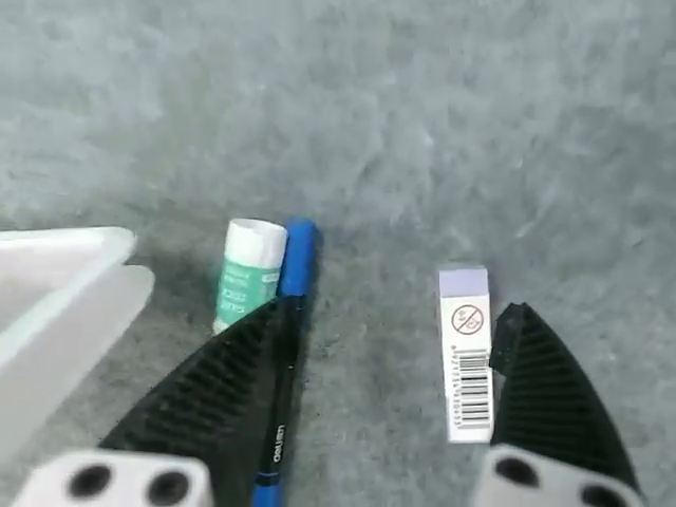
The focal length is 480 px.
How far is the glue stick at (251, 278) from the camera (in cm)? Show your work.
Real span ≈ 1.9 cm
Edge pixels: (221, 274), (277, 283)
Span in pixels = sqrt((277 - 221)^2 + (283 - 274)^2) = 57 px
Depth = focal length * real span / span in pixels = 480 * 1.9 / 57 = 16.0 cm
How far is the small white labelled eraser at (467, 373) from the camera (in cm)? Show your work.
Real span ≈ 5.8 cm
Edge pixels: (463, 267), (470, 442)
Span in pixels = sqrt((470 - 463)^2 + (442 - 267)^2) = 175 px
Depth = focal length * real span / span in pixels = 480 * 5.8 / 175 = 15.9 cm
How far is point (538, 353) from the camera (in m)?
0.11
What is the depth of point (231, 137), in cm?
16.6
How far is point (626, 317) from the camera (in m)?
0.16
